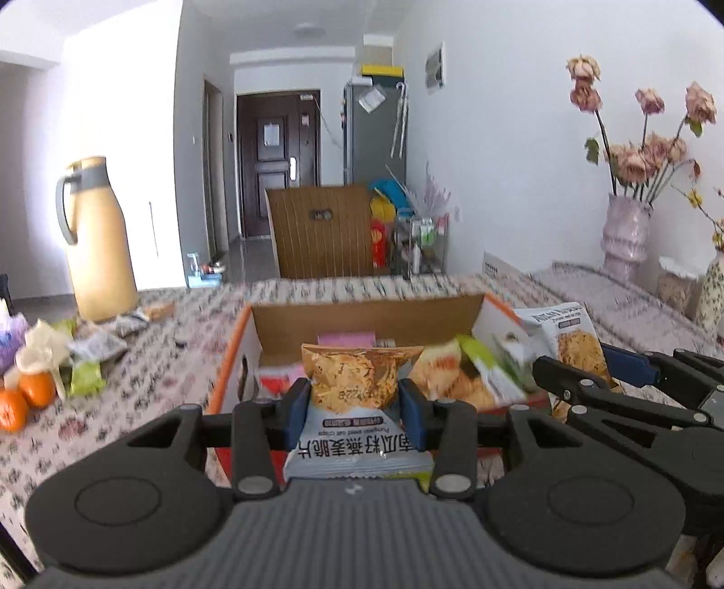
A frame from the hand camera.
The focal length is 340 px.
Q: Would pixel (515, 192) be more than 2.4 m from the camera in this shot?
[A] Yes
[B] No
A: B
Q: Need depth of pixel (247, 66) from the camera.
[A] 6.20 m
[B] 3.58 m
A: B
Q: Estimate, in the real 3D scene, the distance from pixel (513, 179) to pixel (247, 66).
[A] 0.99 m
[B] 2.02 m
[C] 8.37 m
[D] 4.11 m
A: D
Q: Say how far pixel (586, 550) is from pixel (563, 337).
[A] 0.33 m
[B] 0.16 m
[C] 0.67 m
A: B
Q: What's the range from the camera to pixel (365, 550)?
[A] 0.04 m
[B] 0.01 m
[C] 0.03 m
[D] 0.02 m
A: A
